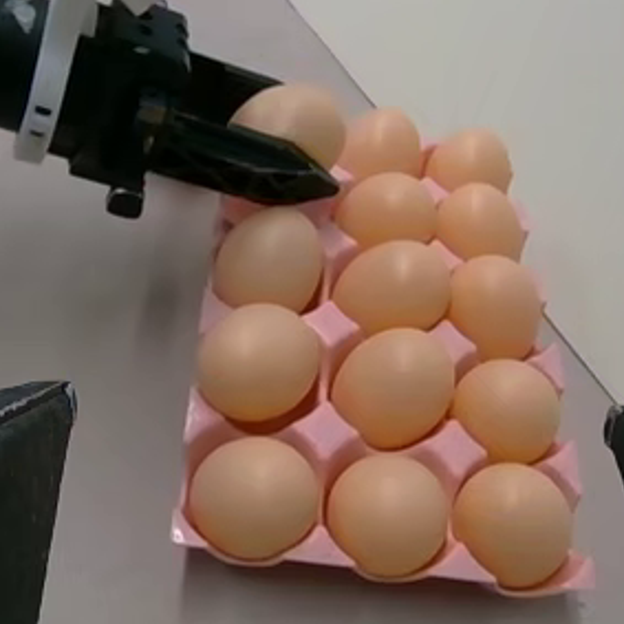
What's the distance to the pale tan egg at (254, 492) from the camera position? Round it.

27 cm

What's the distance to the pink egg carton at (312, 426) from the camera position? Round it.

30 cm

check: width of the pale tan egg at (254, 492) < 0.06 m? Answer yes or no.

yes

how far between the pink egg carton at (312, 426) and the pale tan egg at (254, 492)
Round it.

4 cm

